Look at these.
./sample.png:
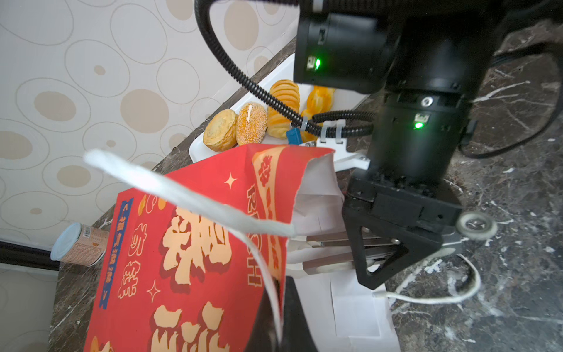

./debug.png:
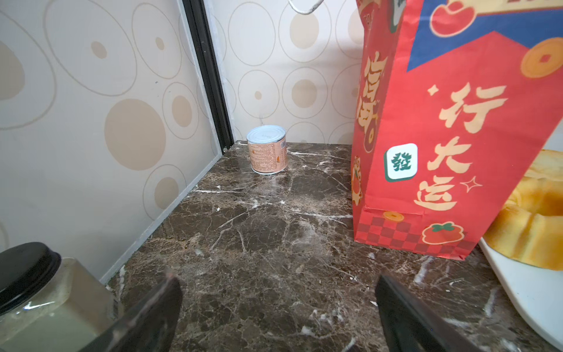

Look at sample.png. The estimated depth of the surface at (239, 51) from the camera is 57 cm.
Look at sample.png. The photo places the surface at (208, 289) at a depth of 13 cm.
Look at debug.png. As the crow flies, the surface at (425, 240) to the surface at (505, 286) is 7 cm.
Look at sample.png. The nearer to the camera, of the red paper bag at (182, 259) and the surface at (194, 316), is the surface at (194, 316).
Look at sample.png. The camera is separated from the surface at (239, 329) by 10 cm.
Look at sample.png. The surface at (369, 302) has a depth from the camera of 21 cm.
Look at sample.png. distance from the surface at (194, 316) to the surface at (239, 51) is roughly 61 cm
